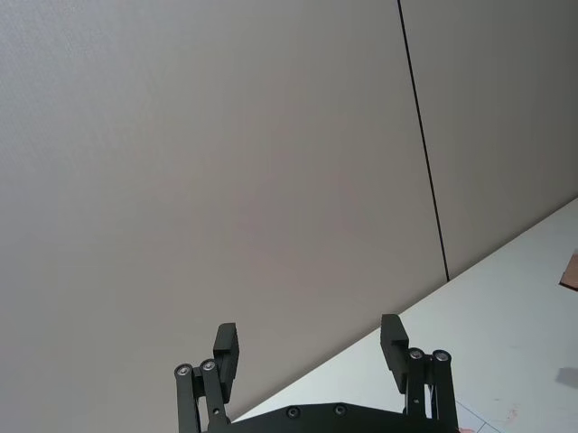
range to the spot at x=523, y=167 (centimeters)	54.5
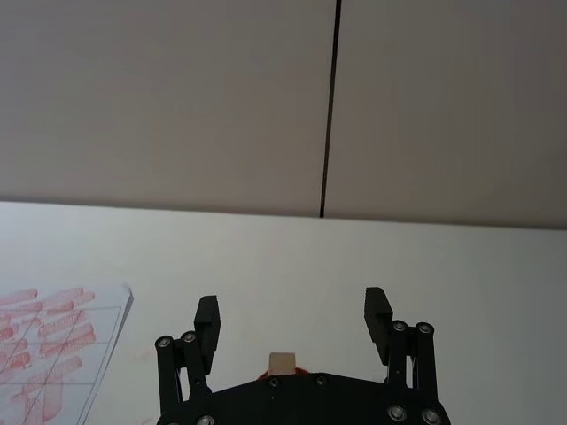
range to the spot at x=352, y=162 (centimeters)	34.9
